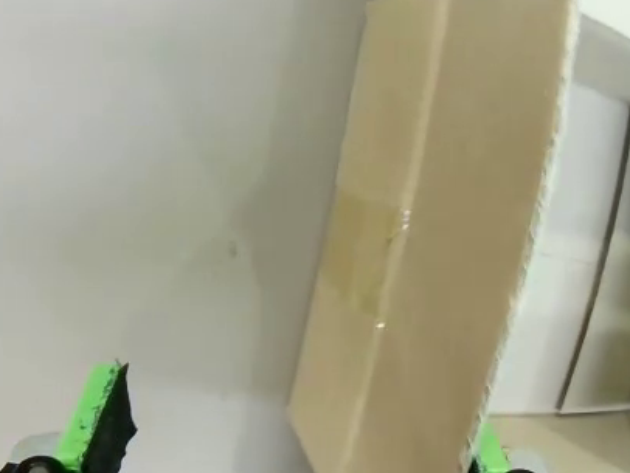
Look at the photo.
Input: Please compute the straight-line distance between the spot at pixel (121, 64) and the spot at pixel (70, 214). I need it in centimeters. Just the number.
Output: 8.6
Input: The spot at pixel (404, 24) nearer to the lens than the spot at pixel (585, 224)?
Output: Yes.
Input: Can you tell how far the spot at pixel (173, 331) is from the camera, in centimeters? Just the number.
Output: 31.4
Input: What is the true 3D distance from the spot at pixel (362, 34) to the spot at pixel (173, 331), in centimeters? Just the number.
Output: 20.3
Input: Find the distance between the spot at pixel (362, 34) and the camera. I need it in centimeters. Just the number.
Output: 31.0
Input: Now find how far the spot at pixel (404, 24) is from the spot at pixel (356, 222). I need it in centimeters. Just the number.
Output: 9.8
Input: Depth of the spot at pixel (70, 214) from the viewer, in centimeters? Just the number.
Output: 28.5
